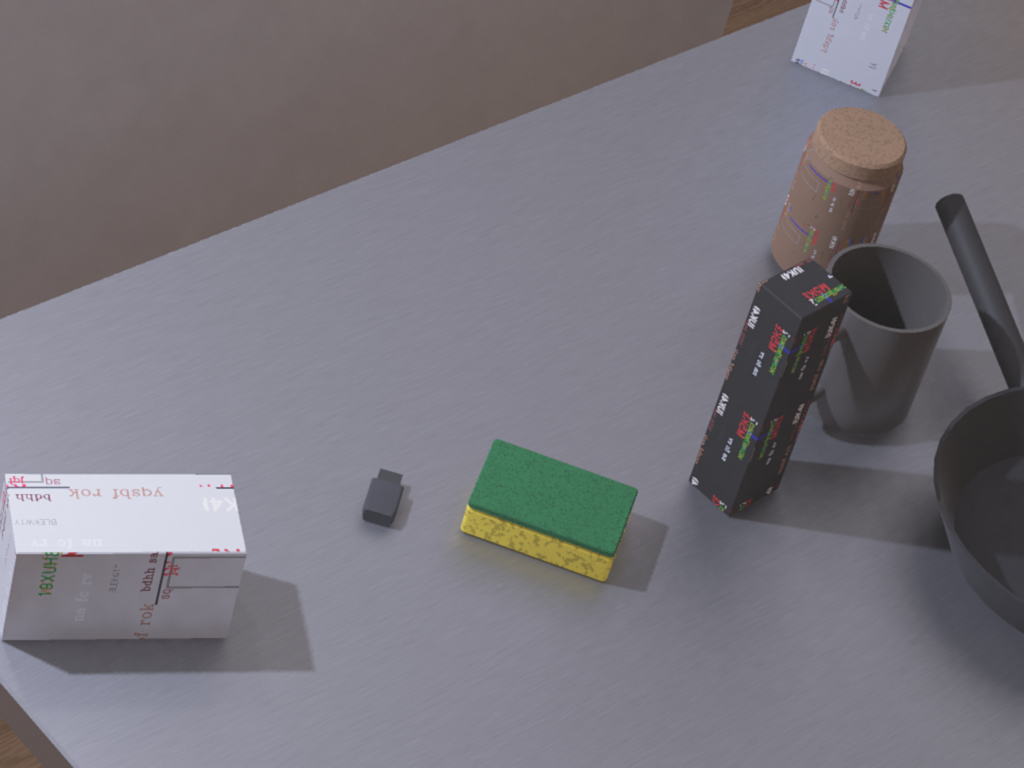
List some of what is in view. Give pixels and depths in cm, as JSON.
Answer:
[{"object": "mug", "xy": [880, 338], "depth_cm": 240.0}, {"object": "box", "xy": [118, 556], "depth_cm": 212.8}]

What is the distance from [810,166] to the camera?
8.213 ft

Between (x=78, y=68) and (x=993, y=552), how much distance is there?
2.753 ft

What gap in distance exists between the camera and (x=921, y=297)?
8.091 ft

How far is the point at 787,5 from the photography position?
4.261 m

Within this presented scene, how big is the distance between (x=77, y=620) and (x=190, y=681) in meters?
0.078

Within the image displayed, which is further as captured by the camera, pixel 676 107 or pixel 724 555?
pixel 676 107

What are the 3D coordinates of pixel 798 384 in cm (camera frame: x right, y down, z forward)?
(18.5, 0.0, 231.4)

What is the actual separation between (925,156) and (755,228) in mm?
181

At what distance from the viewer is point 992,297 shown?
250.5cm

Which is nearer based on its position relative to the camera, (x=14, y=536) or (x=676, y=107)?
(x=14, y=536)

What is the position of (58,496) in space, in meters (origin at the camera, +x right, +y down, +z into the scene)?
(-0.272, 0.068, 2.148)

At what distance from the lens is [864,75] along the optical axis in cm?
273.2

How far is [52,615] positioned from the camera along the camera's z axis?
2.154 meters

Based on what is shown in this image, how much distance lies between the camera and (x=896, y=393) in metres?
2.440

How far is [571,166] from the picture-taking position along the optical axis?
2.601 m

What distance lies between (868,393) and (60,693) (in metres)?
0.617

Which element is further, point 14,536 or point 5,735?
point 5,735
